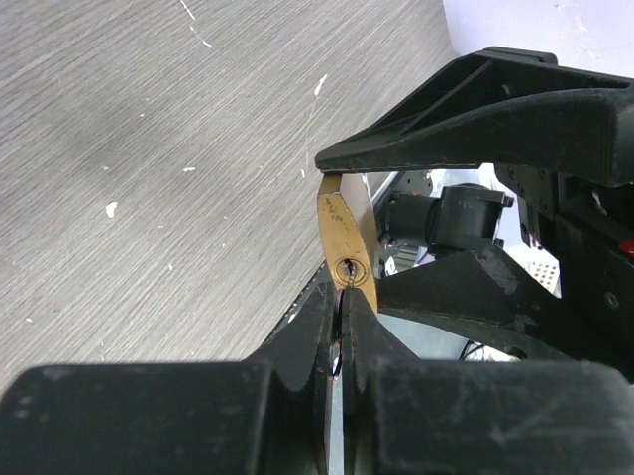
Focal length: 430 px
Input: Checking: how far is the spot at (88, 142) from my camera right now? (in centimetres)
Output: 28.0 centimetres
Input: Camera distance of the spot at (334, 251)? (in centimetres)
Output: 17.3 centimetres
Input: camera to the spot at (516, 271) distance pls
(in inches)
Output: 7.6 inches
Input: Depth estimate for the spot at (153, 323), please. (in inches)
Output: 13.1 inches
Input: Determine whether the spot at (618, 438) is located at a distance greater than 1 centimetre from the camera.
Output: yep
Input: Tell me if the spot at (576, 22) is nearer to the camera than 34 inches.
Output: yep
